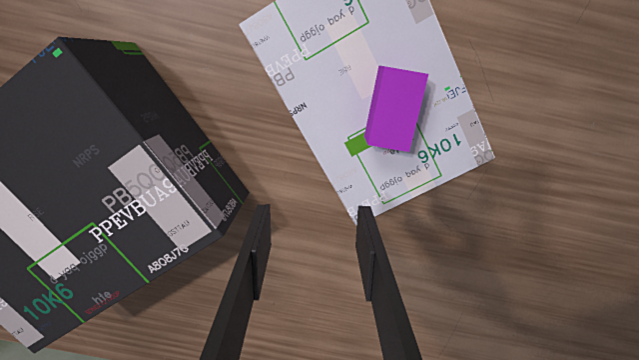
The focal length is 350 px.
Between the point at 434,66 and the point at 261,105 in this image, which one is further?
the point at 261,105

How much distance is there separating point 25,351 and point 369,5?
2.329 feet

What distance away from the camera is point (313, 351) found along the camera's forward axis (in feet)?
1.200

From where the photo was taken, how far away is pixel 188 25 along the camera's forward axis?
0.266 metres

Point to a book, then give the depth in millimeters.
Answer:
(338, 88), 269 millimeters

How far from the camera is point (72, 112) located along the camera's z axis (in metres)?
0.207

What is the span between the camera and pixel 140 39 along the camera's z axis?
27.0 cm

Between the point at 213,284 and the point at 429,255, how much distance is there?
208 mm

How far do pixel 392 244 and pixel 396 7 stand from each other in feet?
0.641

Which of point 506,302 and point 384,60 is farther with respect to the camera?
point 506,302

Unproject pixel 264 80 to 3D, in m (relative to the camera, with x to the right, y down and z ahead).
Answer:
(-0.044, -0.078, 0.278)

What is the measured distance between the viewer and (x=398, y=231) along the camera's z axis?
1.043 ft

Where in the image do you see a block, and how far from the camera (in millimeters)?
(394, 108), 244 millimeters

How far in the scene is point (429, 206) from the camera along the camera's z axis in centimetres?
30.9

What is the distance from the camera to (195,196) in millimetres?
228

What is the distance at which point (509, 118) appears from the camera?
0.927 feet

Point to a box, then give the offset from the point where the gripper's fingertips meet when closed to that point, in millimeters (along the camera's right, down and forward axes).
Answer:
(98, 185), offset (-137, -15, 80)

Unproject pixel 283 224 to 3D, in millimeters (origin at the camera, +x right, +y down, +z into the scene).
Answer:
(-33, 40, 319)

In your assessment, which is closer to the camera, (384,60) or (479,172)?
(384,60)

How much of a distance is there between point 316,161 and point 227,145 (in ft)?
0.249
